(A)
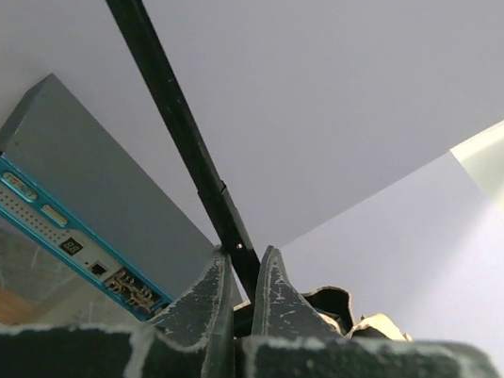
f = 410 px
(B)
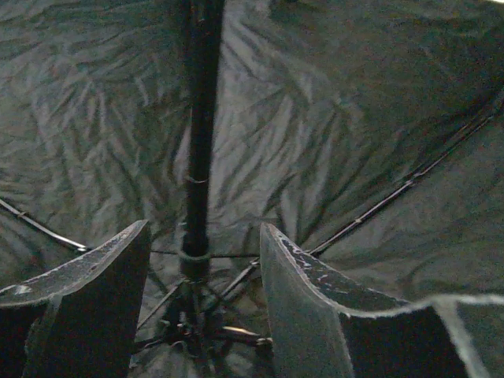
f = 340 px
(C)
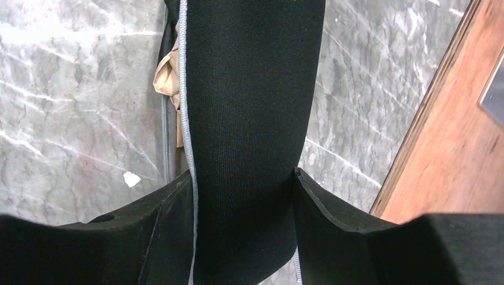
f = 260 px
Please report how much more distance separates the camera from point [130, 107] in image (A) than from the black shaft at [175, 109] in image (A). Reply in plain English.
By about 54.1 cm.
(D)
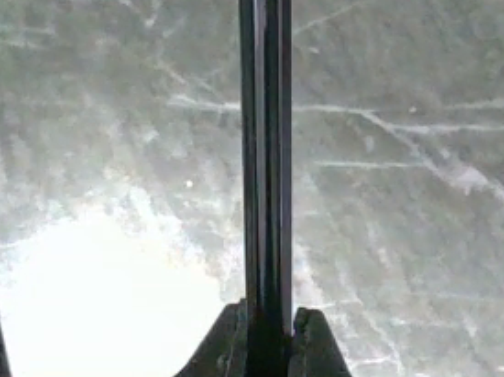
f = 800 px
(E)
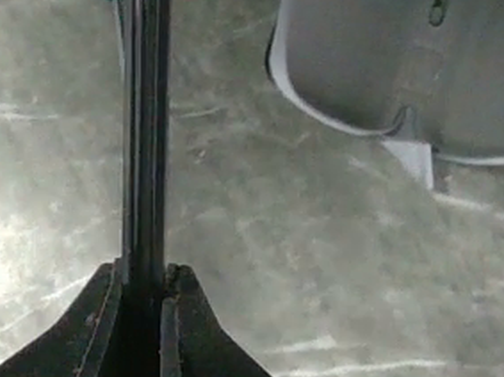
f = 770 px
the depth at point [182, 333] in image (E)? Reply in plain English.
10.3 cm.
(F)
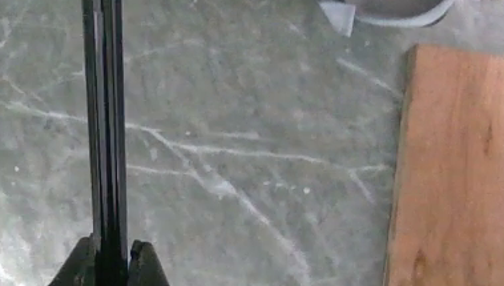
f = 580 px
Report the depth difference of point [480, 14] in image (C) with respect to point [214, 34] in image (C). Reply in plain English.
13.9 cm more distance.
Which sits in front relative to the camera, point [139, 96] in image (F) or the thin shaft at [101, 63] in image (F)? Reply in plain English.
It looks like the thin shaft at [101, 63] in image (F) is nearer.
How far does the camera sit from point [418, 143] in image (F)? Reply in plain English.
44.6 cm or so.
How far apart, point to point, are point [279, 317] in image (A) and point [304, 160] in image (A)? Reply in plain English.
They're about 80.3 cm apart.
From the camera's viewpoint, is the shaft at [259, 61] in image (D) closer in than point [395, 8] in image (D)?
Yes.
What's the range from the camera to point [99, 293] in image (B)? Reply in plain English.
Maybe 8.2 cm.
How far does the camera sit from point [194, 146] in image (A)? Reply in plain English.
That's 11.7 cm.
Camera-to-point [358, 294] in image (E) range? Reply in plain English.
37.1 cm from the camera.
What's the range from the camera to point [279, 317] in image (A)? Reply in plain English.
It's about 8.0 cm away.
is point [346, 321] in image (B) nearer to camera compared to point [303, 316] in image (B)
Yes.
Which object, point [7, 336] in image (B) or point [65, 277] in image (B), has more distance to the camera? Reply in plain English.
I'd go with point [65, 277] in image (B).
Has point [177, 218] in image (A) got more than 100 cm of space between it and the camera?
No.
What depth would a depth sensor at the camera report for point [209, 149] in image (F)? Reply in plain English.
Approximately 42.3 cm.
